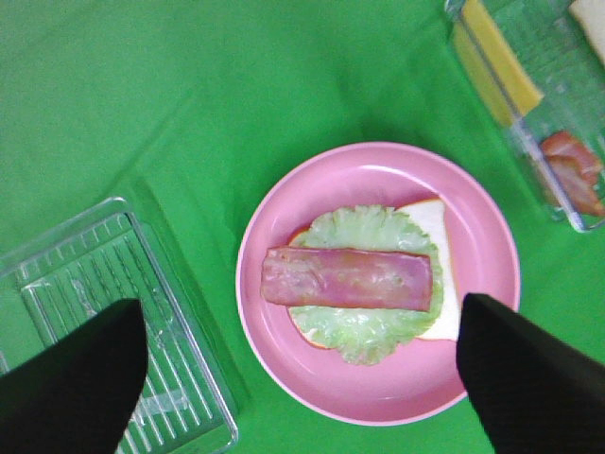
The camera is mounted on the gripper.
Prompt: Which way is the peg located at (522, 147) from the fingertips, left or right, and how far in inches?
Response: There isn't a peg in this view.

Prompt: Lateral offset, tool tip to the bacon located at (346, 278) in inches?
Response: 1.4 inches to the right.

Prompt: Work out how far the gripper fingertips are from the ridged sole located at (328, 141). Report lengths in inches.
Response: I can't find the ridged sole in this picture.

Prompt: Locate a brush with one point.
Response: This image doesn't seem to have a brush in it.

